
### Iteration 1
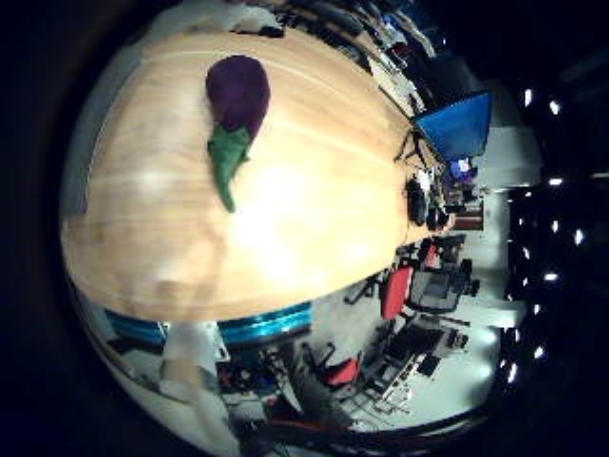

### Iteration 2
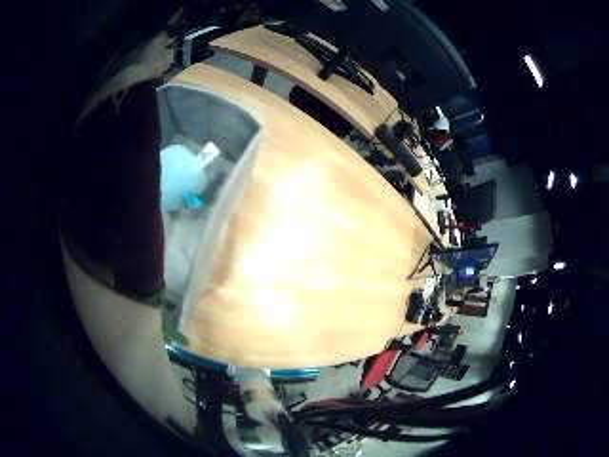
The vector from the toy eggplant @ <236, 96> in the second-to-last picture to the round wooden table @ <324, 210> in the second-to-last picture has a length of 8.9 inches.
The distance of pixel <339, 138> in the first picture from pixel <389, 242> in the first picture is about 13.1 inches.
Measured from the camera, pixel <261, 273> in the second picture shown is 11.5 inches away.
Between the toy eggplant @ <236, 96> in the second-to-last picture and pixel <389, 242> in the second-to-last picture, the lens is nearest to the toy eggplant @ <236, 96> in the second-to-last picture.
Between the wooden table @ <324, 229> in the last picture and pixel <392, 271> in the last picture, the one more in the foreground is the wooden table @ <324, 229> in the last picture.
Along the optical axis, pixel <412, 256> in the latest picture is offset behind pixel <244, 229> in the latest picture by 16.8 inches.
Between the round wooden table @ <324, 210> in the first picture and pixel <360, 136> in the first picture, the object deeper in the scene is pixel <360, 136> in the first picture.
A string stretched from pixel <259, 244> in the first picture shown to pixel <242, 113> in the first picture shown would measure 6.9 inches.
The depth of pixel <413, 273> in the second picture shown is 27.5 inches.
